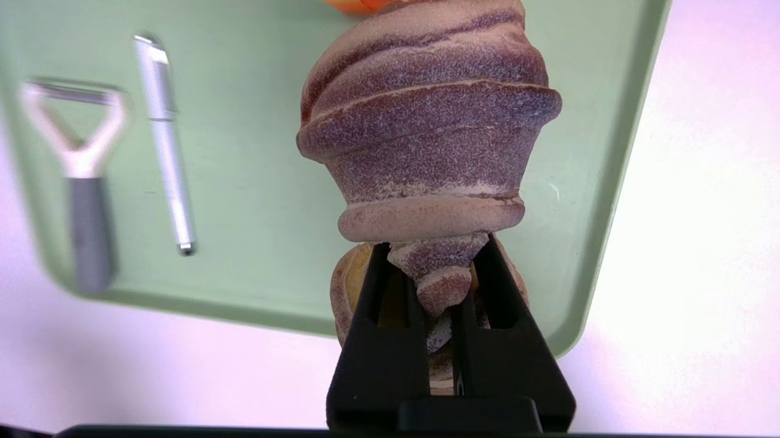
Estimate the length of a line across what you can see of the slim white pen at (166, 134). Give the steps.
Physical size ≈ 14.0 cm
Edges: (148, 37), (190, 254)
Apparent size = sqrt((190 - 148)^2 + (254 - 37)^2) = 221 px
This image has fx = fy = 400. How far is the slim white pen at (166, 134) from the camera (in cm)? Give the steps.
Distance = focal length * physical size / apparent size = 400 * 14.0 / 221 = 25.3 cm
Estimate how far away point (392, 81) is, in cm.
7.9
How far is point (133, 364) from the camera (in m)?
0.33
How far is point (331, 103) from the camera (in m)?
0.09
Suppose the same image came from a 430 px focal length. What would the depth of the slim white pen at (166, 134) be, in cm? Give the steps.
Distance = focal length * physical size / apparent size = 430 * 14.0 / 221 = 27.2 cm
